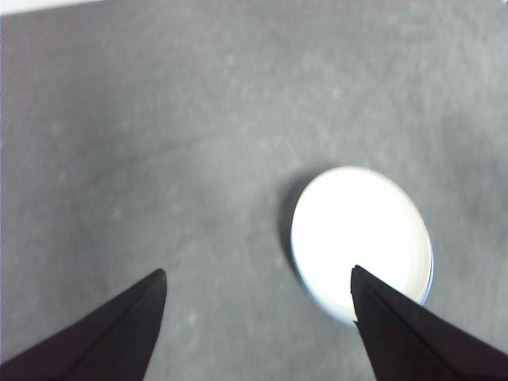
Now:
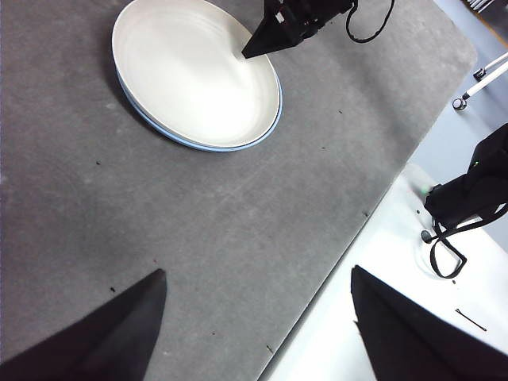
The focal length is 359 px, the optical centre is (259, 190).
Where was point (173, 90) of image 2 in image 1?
[327, 253]
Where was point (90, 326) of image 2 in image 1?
on the gripper
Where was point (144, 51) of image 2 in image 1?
[310, 214]
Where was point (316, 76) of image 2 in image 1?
[470, 243]
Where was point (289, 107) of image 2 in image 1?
[435, 277]
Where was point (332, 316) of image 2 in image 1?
out of view
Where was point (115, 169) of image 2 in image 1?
[268, 325]
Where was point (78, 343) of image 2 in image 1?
on the gripper
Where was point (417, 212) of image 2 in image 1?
out of view
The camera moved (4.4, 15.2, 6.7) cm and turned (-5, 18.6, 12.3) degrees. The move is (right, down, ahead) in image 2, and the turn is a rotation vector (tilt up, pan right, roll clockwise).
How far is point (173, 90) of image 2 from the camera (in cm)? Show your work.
Same point in image 1: (327, 253)
Lens distortion: small
Without the rotation = (327, 253) rotated by (5, -18.6, -12.3) degrees = (218, 217)
Shift in y = 217 − 90 = 127 px
Pixels from centre = 217 − 190 = 27 px
Depth = (focal length × move down − pixels from centre × move ahead) ÷ shift = (359 × 15.2 − 27 × 6.7) ÷ 127 = (5456.8 − 180.9) ÷ 127 = 5275.9 ÷ 127 = 41.5 cm
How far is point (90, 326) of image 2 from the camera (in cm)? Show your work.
Same point in image 1: it moves with the camera, so can't triangulate
Depth by eye ≈ 8.4 cm
